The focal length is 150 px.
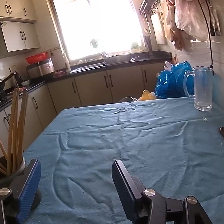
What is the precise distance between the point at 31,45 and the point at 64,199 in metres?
2.12

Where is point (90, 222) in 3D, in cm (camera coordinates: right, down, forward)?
(-2.5, 18.1, 20.1)

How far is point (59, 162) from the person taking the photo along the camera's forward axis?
1.177 feet

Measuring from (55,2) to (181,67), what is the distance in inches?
84.60

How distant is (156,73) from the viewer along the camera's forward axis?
1482 millimetres

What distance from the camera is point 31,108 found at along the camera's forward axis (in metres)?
1.32

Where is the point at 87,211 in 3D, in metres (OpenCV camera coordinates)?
(-0.034, 0.174, 0.222)

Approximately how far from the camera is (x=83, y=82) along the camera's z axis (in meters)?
1.61

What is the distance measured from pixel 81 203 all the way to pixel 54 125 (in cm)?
39.6

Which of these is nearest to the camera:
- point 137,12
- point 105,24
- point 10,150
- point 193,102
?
point 10,150

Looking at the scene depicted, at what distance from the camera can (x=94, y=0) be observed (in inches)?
68.26

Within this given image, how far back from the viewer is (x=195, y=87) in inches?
20.03

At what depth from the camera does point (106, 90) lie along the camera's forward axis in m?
1.62

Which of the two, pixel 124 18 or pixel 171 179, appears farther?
pixel 124 18

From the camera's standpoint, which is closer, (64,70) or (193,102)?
(193,102)

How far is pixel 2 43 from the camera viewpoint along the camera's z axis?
4.102 ft

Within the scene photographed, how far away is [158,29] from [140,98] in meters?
1.02

